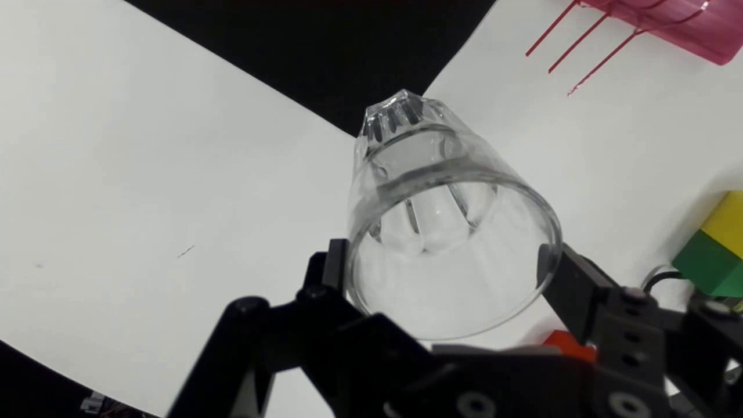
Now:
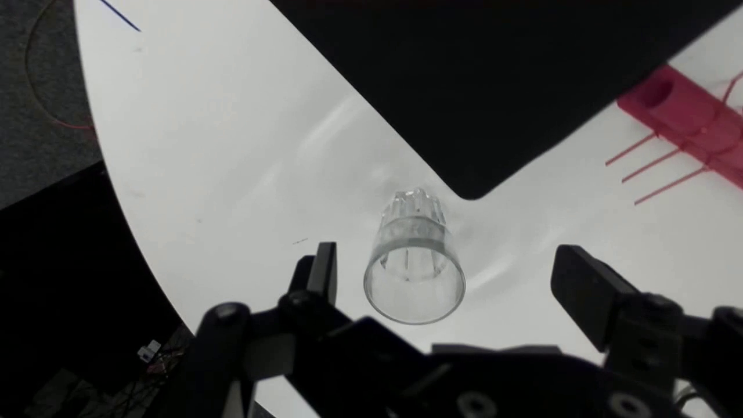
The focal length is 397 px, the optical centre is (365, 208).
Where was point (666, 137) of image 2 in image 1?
[588, 3]
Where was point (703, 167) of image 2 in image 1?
[635, 31]
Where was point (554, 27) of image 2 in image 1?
out of view
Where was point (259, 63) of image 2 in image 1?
[14, 22]
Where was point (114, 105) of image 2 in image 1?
out of view
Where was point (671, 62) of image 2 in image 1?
out of view
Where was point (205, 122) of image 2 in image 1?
out of view
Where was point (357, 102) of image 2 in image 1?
[187, 48]
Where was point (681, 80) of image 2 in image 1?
out of view
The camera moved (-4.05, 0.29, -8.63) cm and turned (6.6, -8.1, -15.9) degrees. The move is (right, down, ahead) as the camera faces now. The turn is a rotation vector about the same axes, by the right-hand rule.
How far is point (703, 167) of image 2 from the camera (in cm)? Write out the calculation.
Same point in image 1: (635, 31)
Lens distortion: small
Corrected for the turn = (635, 31) rotated by (-6.6, 8.1, 15.9) degrees = (751, 159)
Disparity in x = 751 - 703 = 48 px
Pixels from centre = 751 - 365 = 386 px
Depth = (focal length · move right - pixels from centre · move ahead) / disparity = (397 · (-4.05) - 386 · (-8.63)) / 48 = (-1607.85 - (-3331.18)) / 48 = 1723.33 / 48 = 35.9 cm
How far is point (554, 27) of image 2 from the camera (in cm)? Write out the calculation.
Same point in image 1: out of view, so can't triangulate
Depth by eye ≈ 31.4 cm
